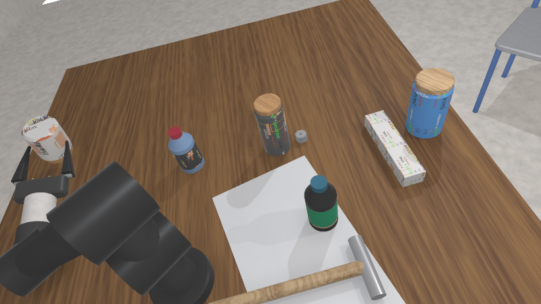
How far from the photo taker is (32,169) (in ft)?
3.122

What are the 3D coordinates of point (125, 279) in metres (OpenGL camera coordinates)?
(-0.207, -0.181, -0.481)

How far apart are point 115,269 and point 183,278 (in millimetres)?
137

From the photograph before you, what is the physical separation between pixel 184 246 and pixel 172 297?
5.69 inches

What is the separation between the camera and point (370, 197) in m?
0.705

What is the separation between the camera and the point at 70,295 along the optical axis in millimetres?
687

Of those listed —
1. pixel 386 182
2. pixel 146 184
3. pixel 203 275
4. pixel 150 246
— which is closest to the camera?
pixel 150 246

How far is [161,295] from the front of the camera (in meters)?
0.617

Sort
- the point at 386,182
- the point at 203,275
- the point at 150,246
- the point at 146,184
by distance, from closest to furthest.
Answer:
the point at 150,246, the point at 203,275, the point at 386,182, the point at 146,184

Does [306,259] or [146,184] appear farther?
[146,184]

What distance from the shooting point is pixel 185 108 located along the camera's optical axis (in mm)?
1001

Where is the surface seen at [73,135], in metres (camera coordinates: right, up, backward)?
(-0.595, 0.049, -1.015)

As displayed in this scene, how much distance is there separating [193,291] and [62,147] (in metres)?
0.525

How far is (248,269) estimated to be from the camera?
65.3 centimetres

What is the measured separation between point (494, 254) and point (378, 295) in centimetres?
22.4

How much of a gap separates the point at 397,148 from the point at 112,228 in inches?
22.64

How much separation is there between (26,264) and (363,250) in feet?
1.993

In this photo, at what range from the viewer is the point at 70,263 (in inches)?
28.92

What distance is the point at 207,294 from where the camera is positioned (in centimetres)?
62.6

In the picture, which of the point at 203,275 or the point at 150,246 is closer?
the point at 150,246

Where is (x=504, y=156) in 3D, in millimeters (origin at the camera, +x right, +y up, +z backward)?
(1227, -22, -1757)

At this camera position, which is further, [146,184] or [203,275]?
[146,184]

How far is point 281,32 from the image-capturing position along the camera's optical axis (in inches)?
46.12
